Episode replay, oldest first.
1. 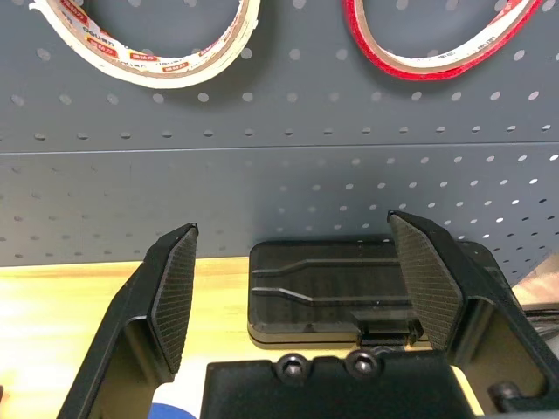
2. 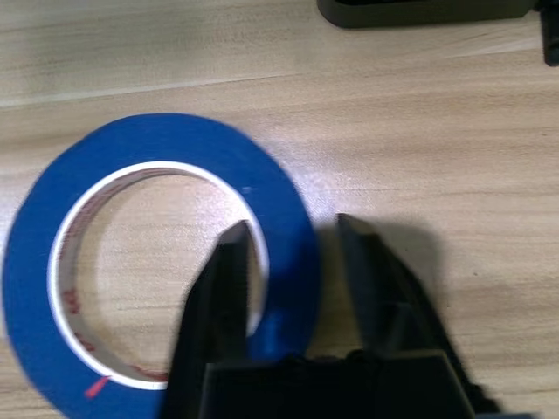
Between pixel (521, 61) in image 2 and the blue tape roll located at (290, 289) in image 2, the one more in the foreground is the blue tape roll located at (290, 289) in image 2.
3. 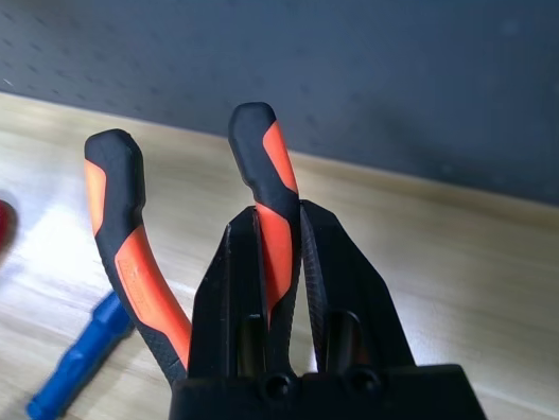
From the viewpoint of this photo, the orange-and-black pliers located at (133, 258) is four inches away.
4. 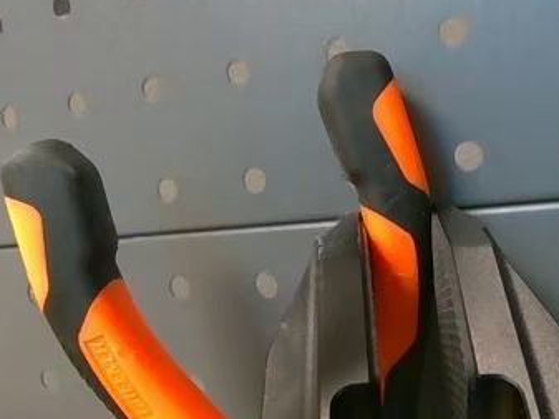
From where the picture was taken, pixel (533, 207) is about five inches away.
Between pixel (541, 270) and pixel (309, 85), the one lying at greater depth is pixel (309, 85).
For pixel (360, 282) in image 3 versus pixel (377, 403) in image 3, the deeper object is pixel (360, 282) in image 3.
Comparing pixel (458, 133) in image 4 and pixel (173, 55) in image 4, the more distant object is pixel (173, 55) in image 4.
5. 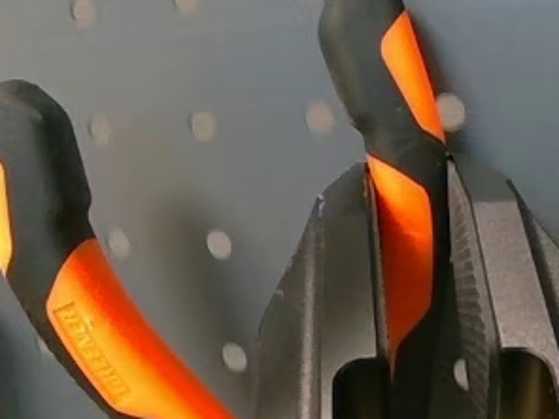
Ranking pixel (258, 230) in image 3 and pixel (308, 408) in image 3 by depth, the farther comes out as pixel (258, 230) in image 3.
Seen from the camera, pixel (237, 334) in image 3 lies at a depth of three inches.
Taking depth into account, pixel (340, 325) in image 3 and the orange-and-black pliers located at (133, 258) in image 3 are two inches apart.
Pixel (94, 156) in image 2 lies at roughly seven inches from the camera.
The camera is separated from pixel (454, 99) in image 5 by five inches.
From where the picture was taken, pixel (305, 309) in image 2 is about six inches away.
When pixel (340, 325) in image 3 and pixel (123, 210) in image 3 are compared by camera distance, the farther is pixel (123, 210) in image 3.
